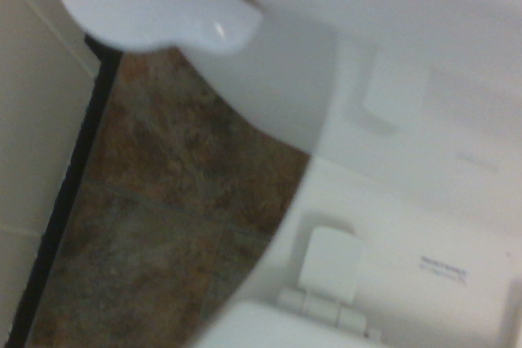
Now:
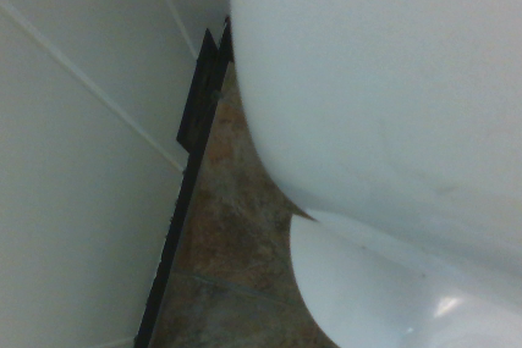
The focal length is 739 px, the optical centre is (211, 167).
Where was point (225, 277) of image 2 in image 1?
[136, 191]
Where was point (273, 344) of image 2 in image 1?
[178, 254]
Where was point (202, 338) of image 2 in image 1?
[111, 247]
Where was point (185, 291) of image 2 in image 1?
[97, 203]
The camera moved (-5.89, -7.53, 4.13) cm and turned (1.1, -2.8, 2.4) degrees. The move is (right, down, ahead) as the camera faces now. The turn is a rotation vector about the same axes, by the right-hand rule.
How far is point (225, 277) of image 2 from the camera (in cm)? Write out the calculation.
Same point in image 1: (136, 191)
Lens distortion: small
With the camera's turn undone = (136, 191) rotated by (-1.1, 2.8, -2.4) degrees = (174, 207)
Disparity in y = 207 - 277 = -70 px
Pixels from centre = 207 - 167 = 40 px
Depth = (focal length · move down - pixels from centre · move ahead) / disparity = (739 · (-7.53) - 40 · 4.13) / (-70) = (-5564.67 - 165.2) / (-70) = -5729.87 / (-70) = 81.9 cm
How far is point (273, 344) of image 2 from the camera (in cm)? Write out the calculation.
Same point in image 1: (178, 254)
Lens distortion: small
With the camera's turn undone = (178, 254) rotated by (-1.1, 2.8, -2.4) degrees = (218, 269)
Disparity in y = 269 - 344 = -75 px
Pixels from centre = 269 - 167 = 102 px
Depth = (focal length · move down - pixels from centre · move ahead) / disparity = (739 · (-7.53) - 102 · 4.13) / (-75) = (-5564.67 - 421.26) / (-75) = -5985.93 / (-75) = 79.8 cm
